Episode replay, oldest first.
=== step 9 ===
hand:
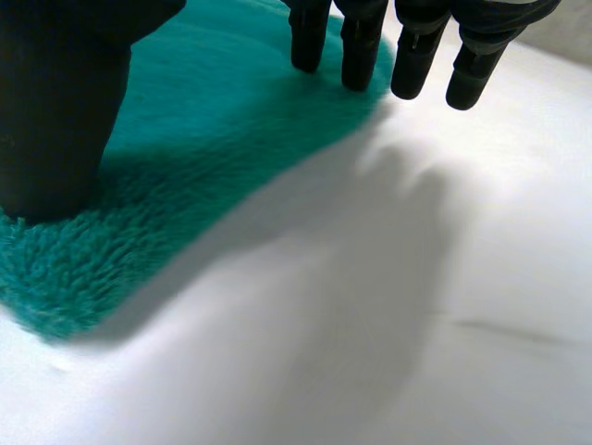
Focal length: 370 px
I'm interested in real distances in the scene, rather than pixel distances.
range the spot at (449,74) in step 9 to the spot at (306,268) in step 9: 10.8 inches.
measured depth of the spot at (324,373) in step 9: 4.2 inches.
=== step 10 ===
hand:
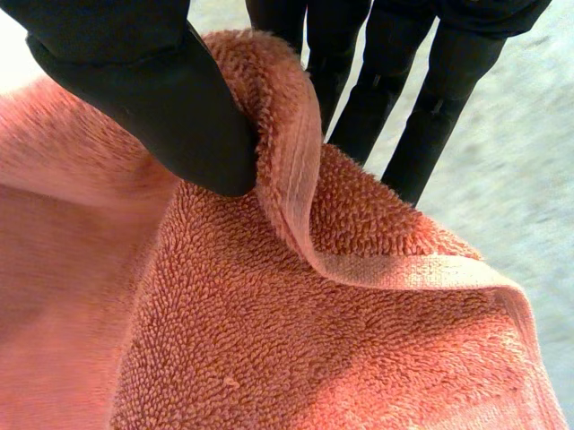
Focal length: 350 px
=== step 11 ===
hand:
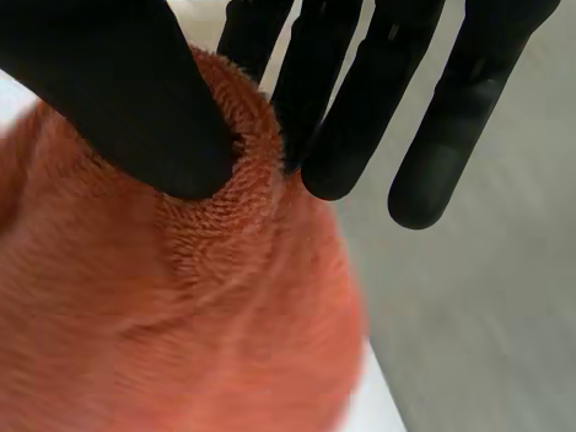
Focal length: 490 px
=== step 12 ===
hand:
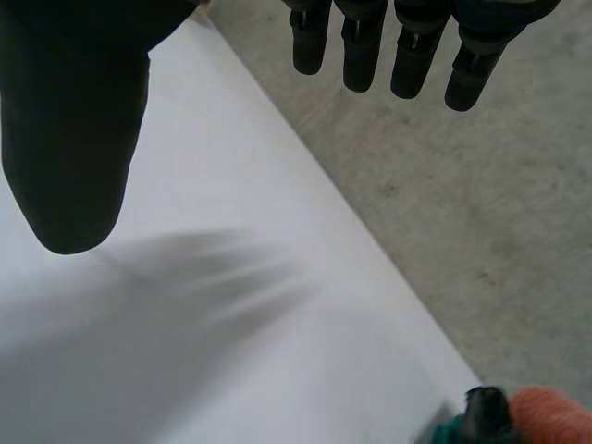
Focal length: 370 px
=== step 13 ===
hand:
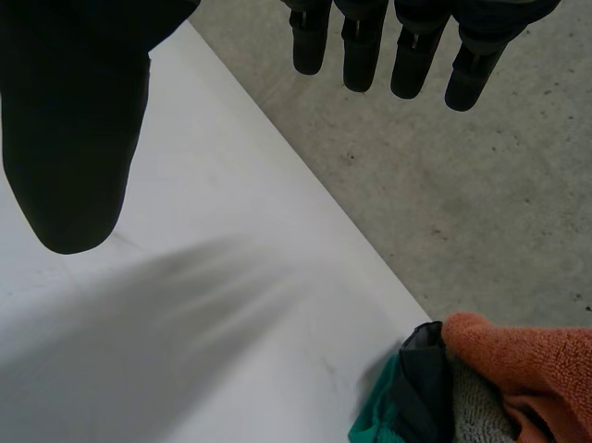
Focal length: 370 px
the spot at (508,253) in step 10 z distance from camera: 20.3 inches.
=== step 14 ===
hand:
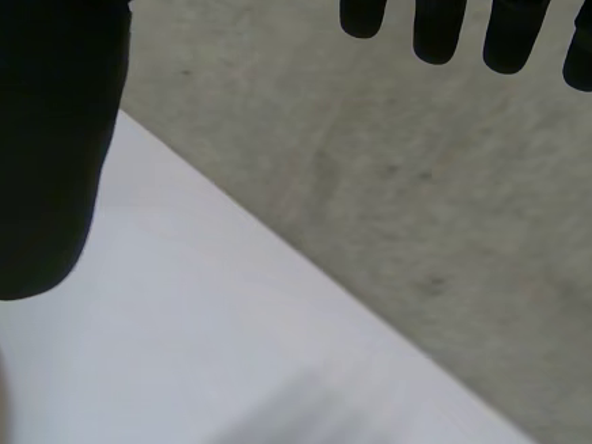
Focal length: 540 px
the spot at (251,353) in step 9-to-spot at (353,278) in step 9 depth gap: 1.0 inches.
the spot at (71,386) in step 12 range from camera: 5.8 inches.
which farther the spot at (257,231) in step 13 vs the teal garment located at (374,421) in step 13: The spot at (257,231) in step 13.
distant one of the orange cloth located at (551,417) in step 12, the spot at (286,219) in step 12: The spot at (286,219) in step 12.
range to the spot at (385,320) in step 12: 17.2 inches.
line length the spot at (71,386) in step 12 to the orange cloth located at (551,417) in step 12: 11.0 inches.
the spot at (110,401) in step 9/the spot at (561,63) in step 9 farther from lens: The spot at (561,63) in step 9.
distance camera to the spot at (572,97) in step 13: 21.3 inches.
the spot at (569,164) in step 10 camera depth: 19.1 inches.
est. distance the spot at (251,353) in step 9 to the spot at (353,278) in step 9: 1.8 inches.
